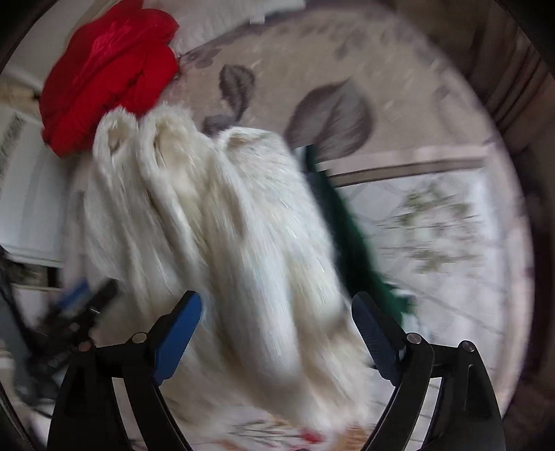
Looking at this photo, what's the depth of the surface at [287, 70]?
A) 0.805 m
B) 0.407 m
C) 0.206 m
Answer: B) 0.407 m
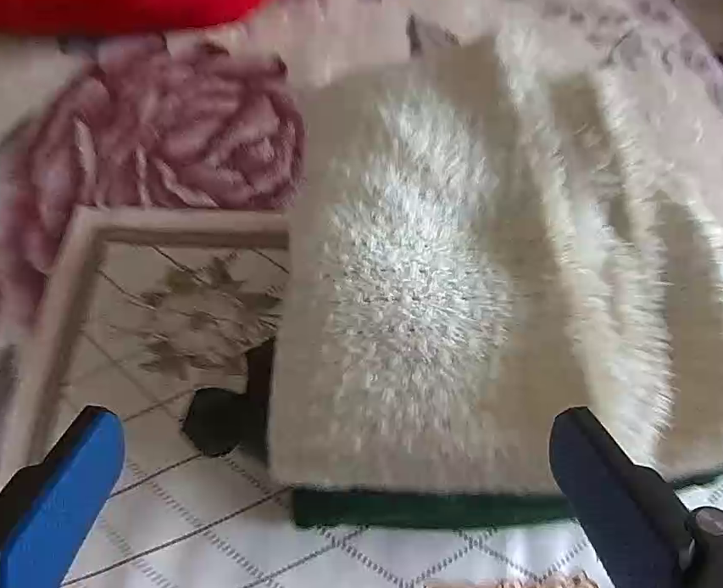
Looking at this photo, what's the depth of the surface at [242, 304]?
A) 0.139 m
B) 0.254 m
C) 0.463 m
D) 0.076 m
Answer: C) 0.463 m
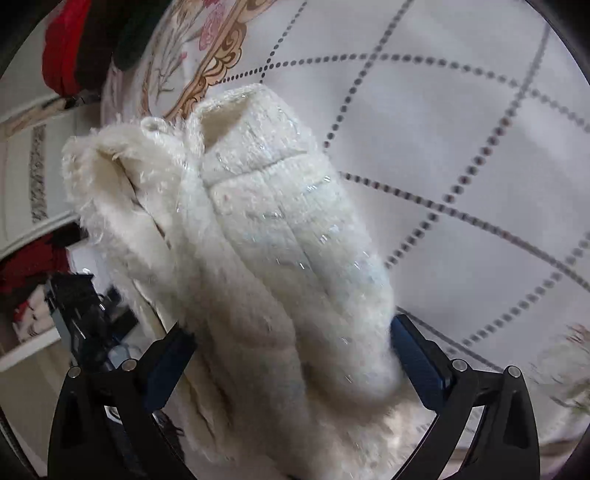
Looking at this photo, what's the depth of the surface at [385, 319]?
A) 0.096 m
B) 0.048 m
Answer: A) 0.096 m
